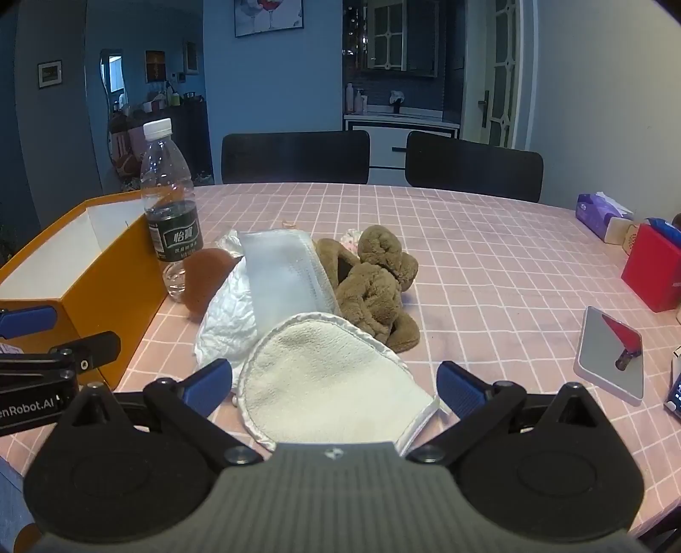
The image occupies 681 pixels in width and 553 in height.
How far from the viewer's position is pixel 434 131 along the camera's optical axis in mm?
1899

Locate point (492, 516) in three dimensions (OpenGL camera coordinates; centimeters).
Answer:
(2.5, -3.6, -3.7)

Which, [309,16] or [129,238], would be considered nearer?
[129,238]

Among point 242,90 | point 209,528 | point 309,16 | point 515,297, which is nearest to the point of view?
point 209,528

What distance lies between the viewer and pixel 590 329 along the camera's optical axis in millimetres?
324

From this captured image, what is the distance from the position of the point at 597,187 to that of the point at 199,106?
388.2 cm

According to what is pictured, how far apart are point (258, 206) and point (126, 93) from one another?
2.986 metres

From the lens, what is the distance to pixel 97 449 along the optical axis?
4.6 cm

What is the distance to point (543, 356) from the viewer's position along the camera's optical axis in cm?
30.5

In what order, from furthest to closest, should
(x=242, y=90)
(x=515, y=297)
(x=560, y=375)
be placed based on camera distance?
(x=242, y=90), (x=515, y=297), (x=560, y=375)

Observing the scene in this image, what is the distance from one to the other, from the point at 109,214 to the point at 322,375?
0.469 meters

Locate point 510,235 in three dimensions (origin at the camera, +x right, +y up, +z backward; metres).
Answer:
(0.339, 0.104, -0.561)

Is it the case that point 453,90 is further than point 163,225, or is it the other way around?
point 453,90

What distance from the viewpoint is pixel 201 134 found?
3.226m

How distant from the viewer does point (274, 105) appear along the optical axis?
1804mm

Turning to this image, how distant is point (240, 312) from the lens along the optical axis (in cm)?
25.5

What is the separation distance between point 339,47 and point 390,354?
1995 millimetres

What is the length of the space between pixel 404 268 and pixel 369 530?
0.312 metres

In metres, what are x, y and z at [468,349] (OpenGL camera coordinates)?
(0.141, -0.067, -0.322)

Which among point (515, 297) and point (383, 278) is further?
point (515, 297)

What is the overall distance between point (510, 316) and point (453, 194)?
1.543 feet

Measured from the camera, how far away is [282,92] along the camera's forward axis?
174.8cm

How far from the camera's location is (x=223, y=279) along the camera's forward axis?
1.043 ft
